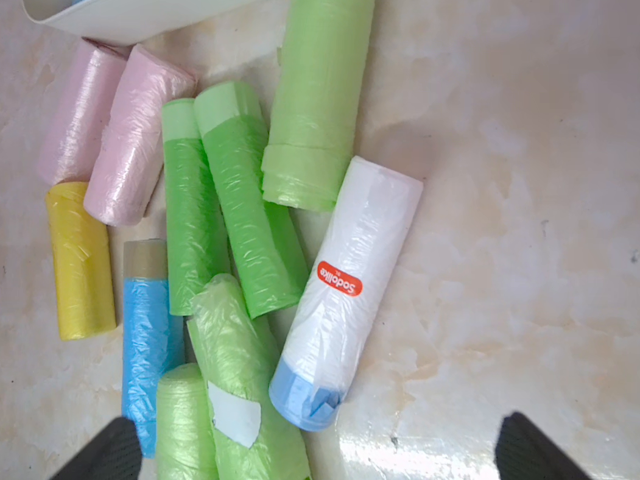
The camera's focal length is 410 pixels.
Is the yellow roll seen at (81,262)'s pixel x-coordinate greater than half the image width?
no

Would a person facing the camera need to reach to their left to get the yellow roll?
no

